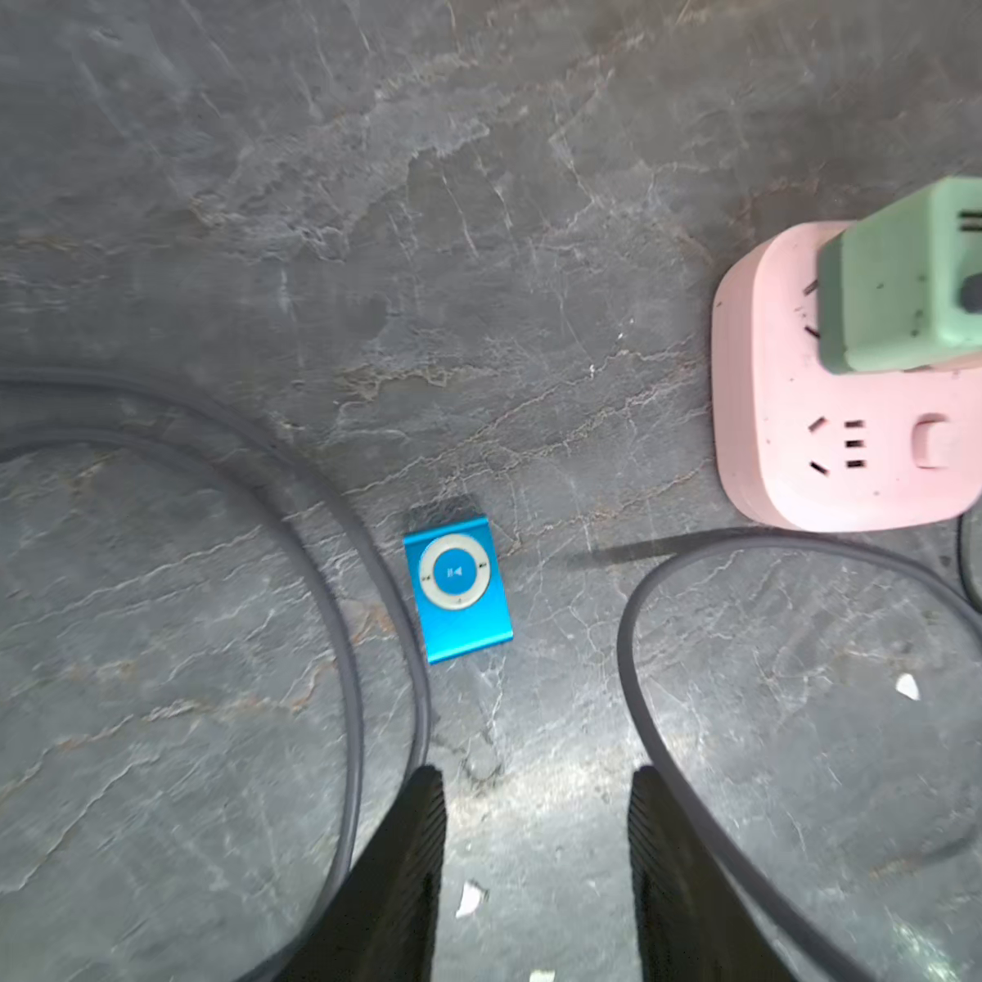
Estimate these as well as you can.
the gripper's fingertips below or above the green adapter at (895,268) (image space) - Below.
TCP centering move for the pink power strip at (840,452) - Right: 10.4 cm, then up: 1.5 cm.
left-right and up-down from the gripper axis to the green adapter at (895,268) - Right: 9.9 cm, then up: 7.0 cm.
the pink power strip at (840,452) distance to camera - 18.3 cm.
